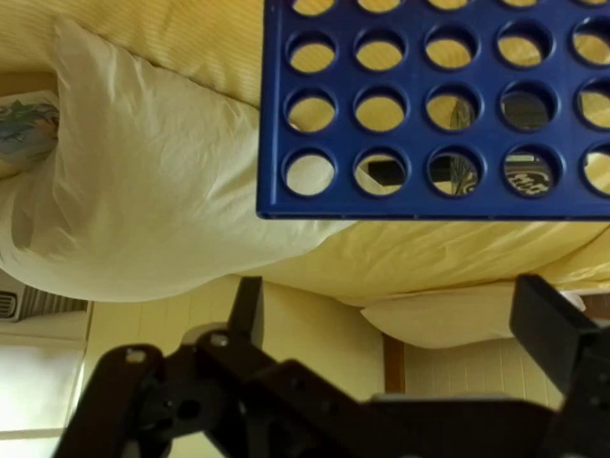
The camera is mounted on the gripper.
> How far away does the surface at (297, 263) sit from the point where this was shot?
Approximately 1434 millimeters
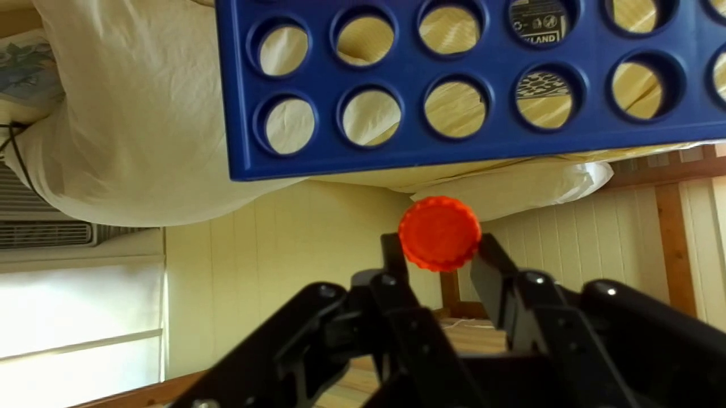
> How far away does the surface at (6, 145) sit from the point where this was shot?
Approximately 745 millimeters
